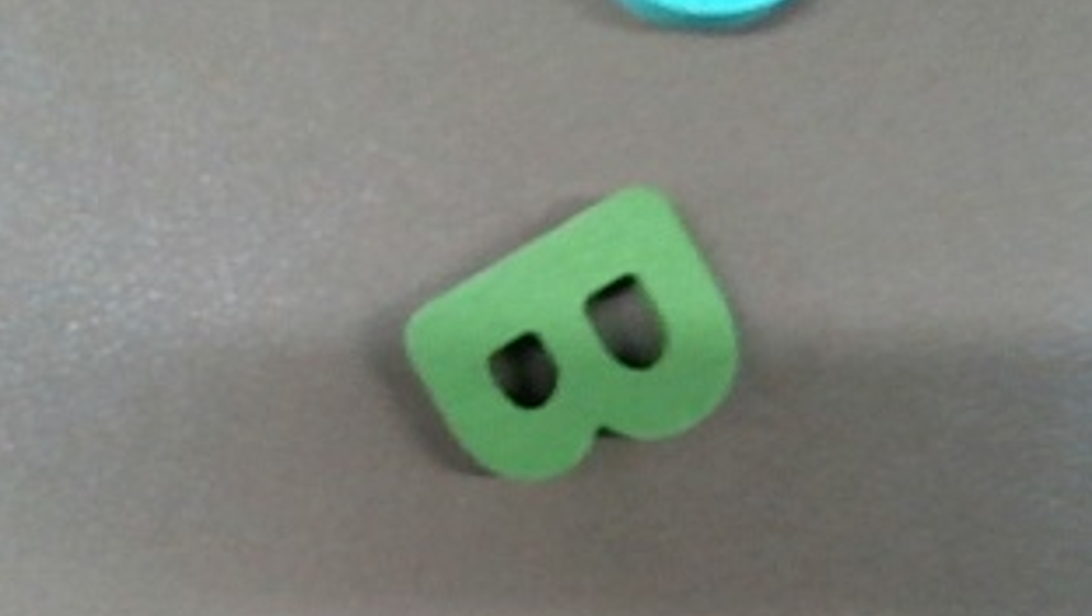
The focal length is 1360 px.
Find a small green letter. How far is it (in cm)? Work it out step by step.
Pixel: (533, 299)
Edge pixels: (452, 426), (712, 275)
Span in the image = sqrt((712 - 452)^2 + (426 - 275)^2) = 301 px
Actual span: about 3.1 cm
Distance from the camera = focal length * actual span / span in the image = 1360 * 3.1 / 301 = 14.0 cm
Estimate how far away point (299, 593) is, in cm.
14.9
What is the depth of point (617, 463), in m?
0.149
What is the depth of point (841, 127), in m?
0.147
